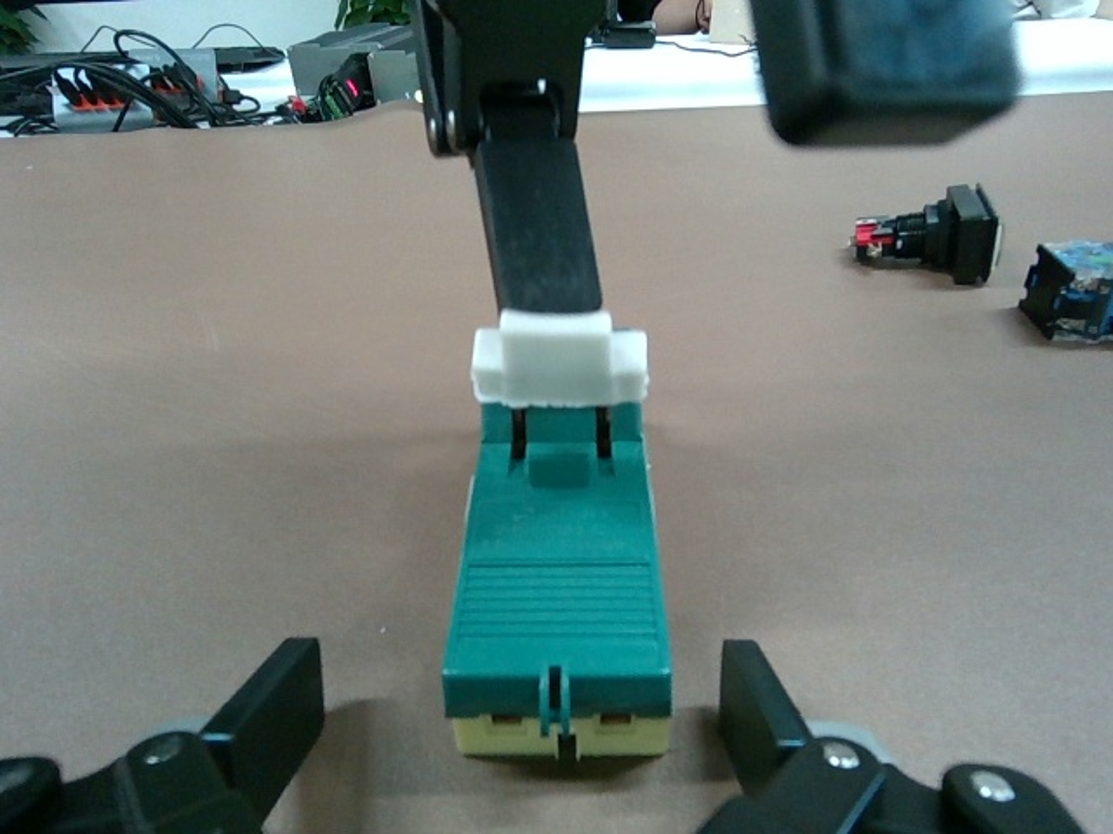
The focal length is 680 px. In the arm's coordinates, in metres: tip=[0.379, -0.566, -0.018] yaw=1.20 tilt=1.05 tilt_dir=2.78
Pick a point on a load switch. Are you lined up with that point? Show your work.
Load switch: pixel (559, 575)
Going straight down, the gripper lands at: (519, 679)
Error right in the picture: about 0.011 m
Error up in the picture: about -0.002 m
Picture right, in the arm's axes = (cos(yaw), sin(yaw)) = (cos(1.20), sin(1.20)) = (0.362, 0.932)
Picture up, in the arm's axes = (-sin(yaw), cos(yaw)) = (-0.932, 0.362)
Move = error right * picture right + error up * picture up = 0.011 * (0.362, 0.932) + (-0.002) * (-0.932, 0.362) = (0.006, 0.010) m
Target = tip + move = (0.379, -0.566) + (0.006, 0.010) = (0.385, -0.556) m
Distance to move = sqrt(0.006^2 + 0.010^2) = 0.012 m
Lined up (within 0.02 m)? 0.012 < 0.02, so yes
